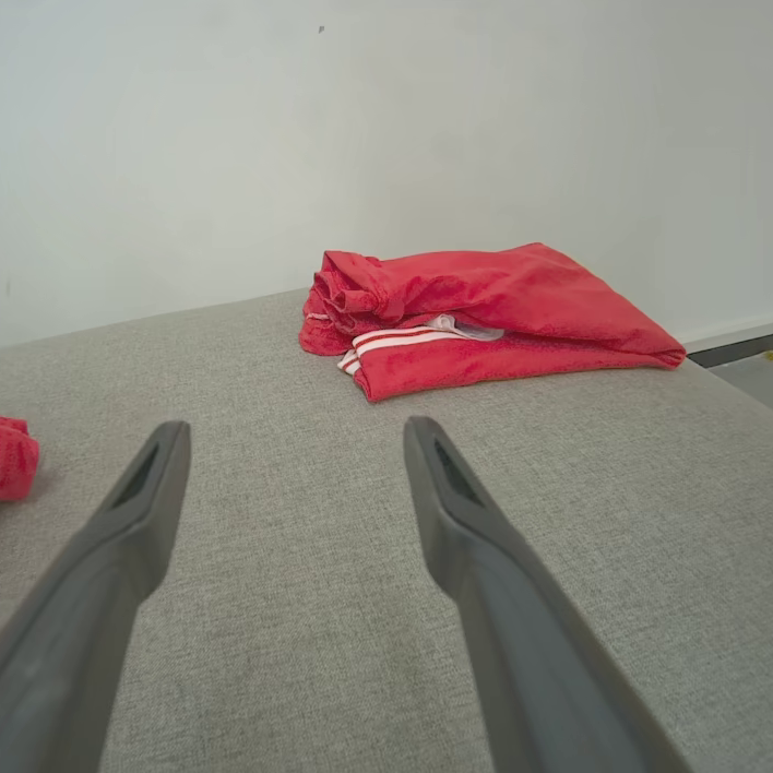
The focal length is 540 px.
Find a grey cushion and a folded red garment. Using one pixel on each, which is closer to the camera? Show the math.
Grey cushion: pixel (710, 556), depth ~ 20.4 cm
Folded red garment: pixel (524, 294), depth ~ 32.2 cm
Compare the depths: 20.4 < 32.2
Answer: grey cushion
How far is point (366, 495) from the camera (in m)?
0.24
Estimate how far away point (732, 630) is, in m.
0.18
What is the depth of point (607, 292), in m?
0.35
